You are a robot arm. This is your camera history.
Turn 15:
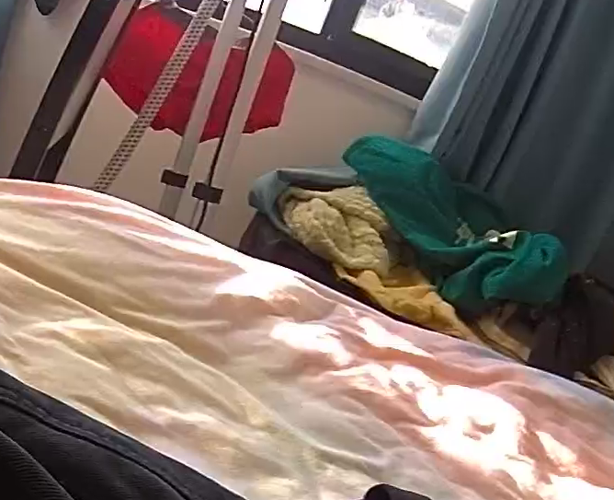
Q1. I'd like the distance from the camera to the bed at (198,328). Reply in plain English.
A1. The bed at (198,328) sits about 51.6 centimetres away.

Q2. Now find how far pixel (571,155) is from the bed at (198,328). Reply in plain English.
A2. roughly 154.5 centimetres

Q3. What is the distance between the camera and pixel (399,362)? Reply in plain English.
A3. It's roughly 63.3 centimetres from the lens.

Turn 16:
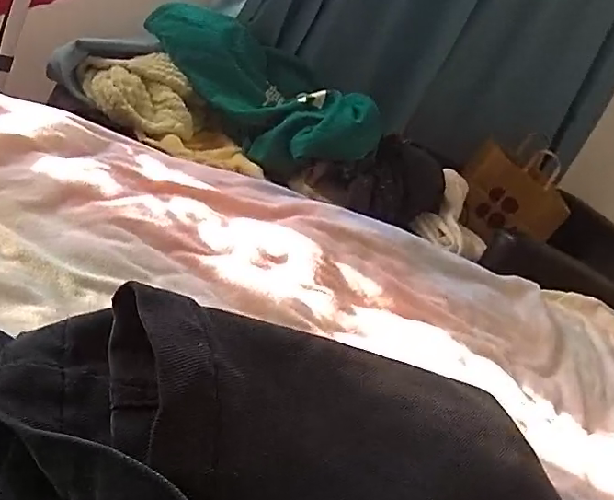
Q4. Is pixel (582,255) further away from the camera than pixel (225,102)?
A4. yes

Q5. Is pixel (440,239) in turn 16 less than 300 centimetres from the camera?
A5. yes

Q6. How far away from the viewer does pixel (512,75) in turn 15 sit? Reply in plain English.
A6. Depth: 172.0 centimetres.

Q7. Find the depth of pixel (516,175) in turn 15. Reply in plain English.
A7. 179.6 centimetres, roughly.

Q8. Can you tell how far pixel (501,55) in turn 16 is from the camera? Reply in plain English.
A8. Somewhere near 198.3 centimetres.

